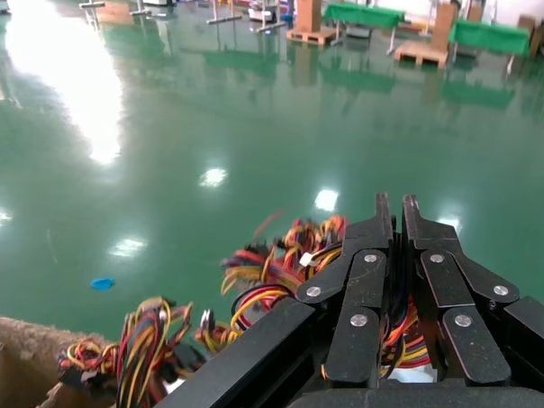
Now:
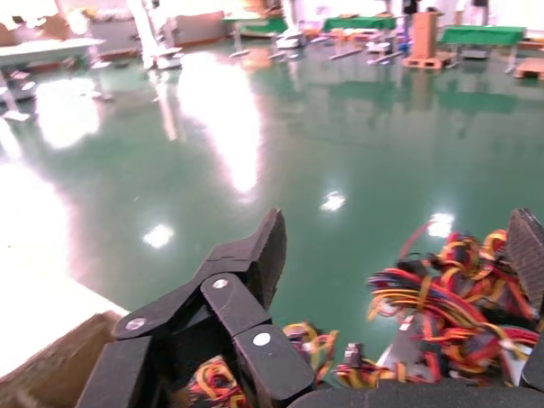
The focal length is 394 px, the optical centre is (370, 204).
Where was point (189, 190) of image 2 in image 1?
[35, 166]
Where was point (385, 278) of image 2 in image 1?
[234, 259]
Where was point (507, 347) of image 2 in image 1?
hidden
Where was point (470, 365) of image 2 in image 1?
hidden
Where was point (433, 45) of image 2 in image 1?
[317, 19]
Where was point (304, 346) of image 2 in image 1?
[160, 315]
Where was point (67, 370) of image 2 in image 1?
out of view
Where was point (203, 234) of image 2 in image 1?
[56, 217]
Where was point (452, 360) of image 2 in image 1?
hidden
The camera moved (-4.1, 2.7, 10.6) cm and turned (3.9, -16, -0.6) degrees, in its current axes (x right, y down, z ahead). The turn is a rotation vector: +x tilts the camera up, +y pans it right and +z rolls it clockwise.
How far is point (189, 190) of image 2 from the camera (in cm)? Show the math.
In image 1: (35, 166)
Lens distortion: small
Without the rotation = (35, 166) rotated by (-3.9, 16, 0.6) degrees = (193, 195)
Parallax in y = 195 − 190 = 5 px, too small to triangulate
Depth by eye ≈ 251.1 cm
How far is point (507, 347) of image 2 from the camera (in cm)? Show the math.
In image 1: hidden, so can't triangulate
Depth by eye ≈ 25.8 cm
